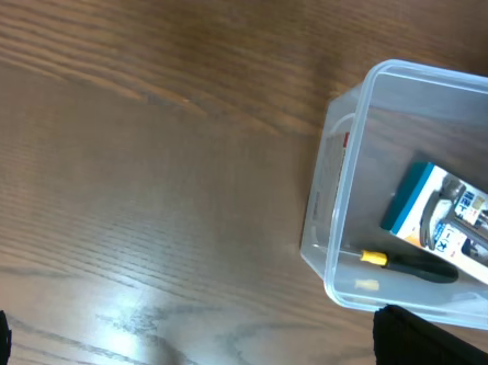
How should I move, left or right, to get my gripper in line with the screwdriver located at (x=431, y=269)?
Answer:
right
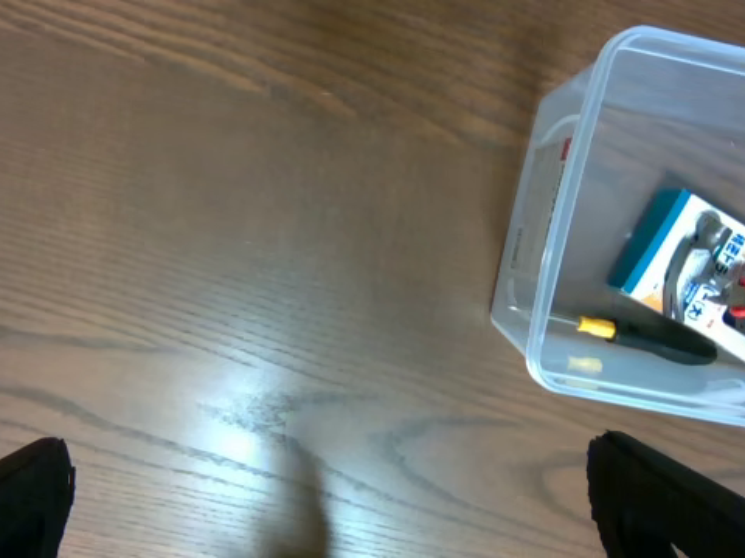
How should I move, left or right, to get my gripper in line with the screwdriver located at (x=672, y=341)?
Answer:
right
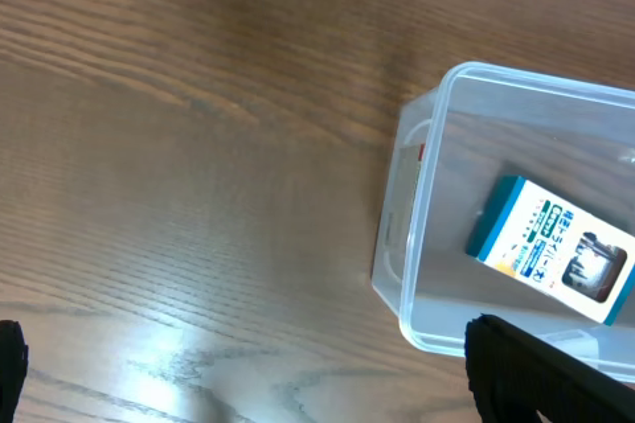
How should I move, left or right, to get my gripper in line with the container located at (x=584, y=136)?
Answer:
right
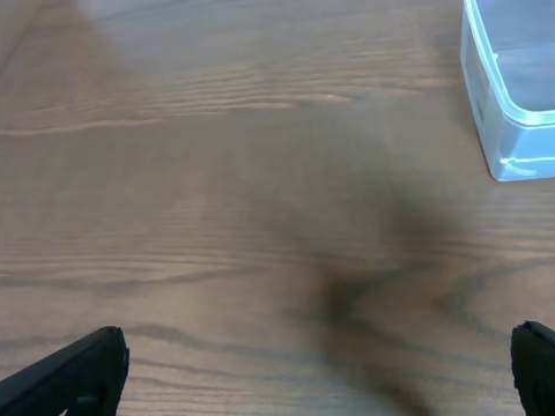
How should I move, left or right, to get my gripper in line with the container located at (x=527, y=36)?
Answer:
right
